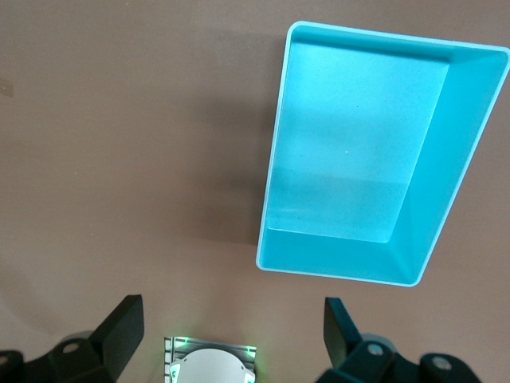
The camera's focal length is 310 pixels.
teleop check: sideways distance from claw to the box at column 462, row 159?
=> 27.1 cm right
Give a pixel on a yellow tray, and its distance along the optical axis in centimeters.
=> This photo doesn't show any yellow tray.
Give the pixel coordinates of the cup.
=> I can't see the cup here.
